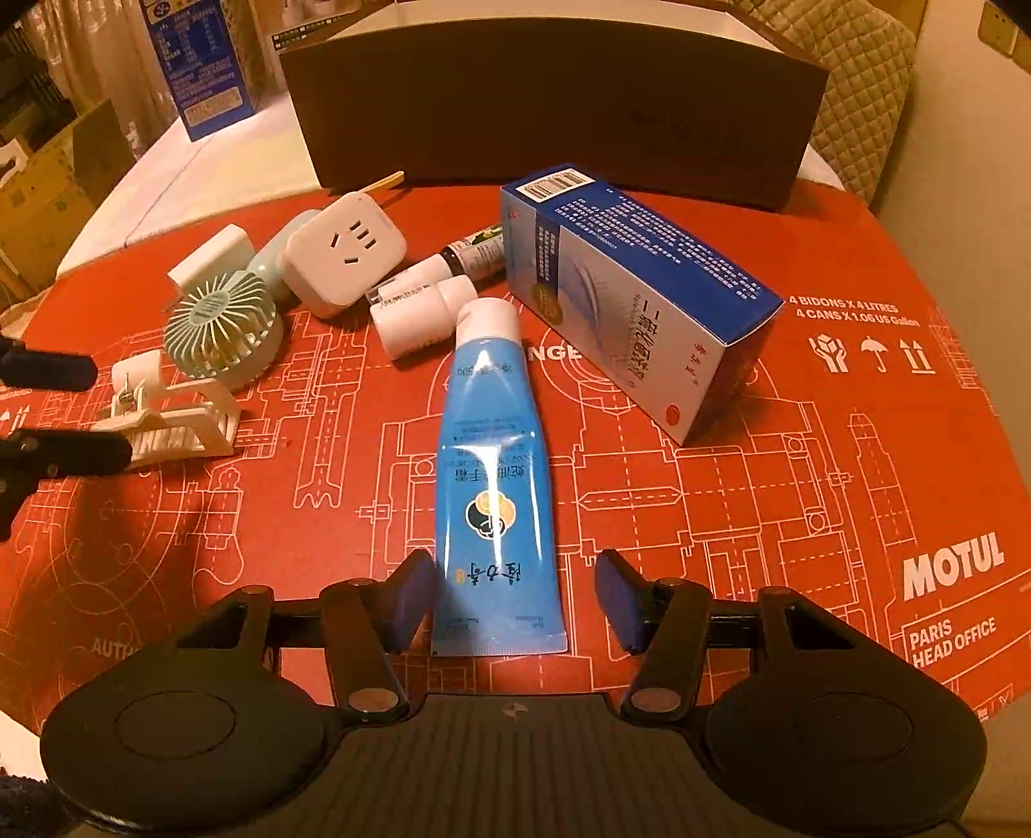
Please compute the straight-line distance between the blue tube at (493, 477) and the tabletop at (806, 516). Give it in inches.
5.1 inches
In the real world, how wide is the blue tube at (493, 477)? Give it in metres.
0.042 metres
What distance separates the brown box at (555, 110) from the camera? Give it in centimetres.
23.7 centimetres
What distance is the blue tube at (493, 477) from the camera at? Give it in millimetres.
172 millimetres
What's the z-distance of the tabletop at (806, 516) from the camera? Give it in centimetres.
17.1 centimetres
